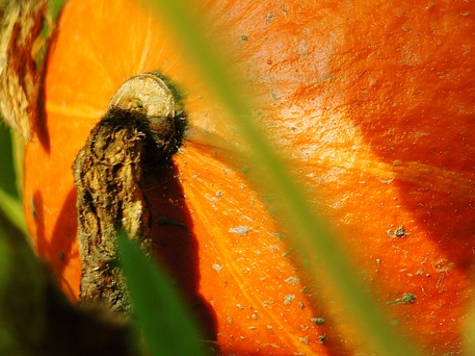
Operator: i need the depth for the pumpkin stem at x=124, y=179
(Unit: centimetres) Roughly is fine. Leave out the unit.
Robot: 53
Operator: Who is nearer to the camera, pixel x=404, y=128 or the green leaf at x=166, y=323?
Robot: green leaf at x=166, y=323
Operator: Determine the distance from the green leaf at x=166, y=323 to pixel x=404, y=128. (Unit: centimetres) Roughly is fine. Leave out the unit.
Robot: 11
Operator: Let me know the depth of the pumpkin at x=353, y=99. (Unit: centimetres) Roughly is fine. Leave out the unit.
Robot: 53
